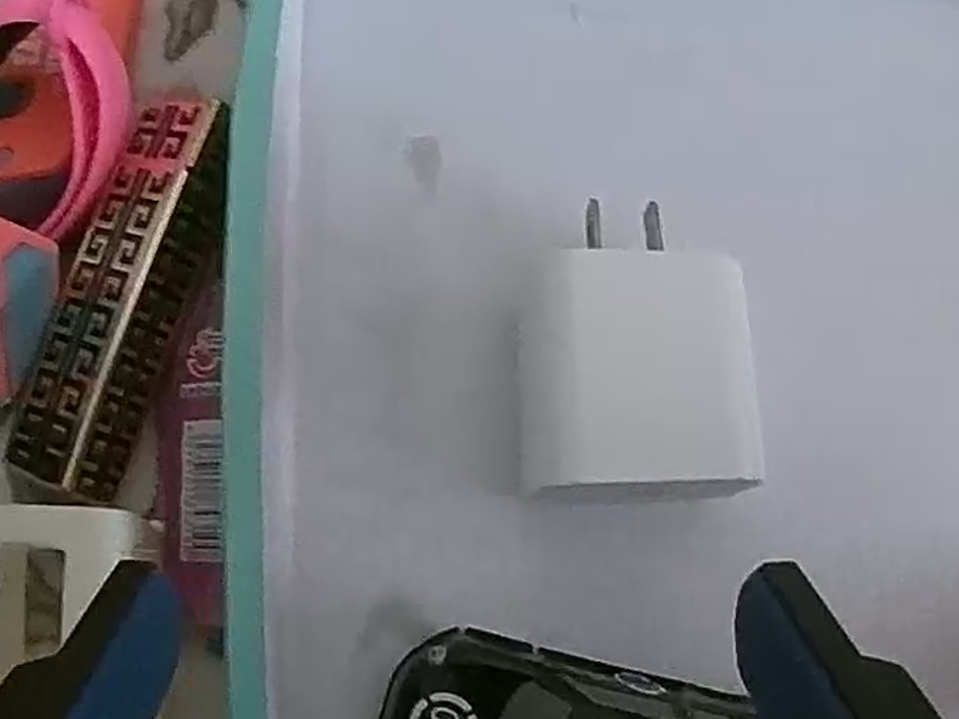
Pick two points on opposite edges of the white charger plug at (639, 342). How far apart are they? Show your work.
Real size ≈ 4.3 cm
Edges: (637, 251), (643, 496)
Size in the image = sqrt((643 - 637)^2 + (496 - 251)^2) = 245 px
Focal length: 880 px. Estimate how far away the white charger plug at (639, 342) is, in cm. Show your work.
Distance from the camera = focal length * real size / size in the image = 880 * 4.3 / 245 = 15.4 cm
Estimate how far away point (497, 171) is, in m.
0.191
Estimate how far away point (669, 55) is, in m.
0.204
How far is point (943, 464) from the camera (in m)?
0.178
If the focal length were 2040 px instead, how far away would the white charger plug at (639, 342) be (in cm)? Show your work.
Distance from the camera = focal length * real size / size in the image = 2040 * 4.3 / 245 = 35.8 cm
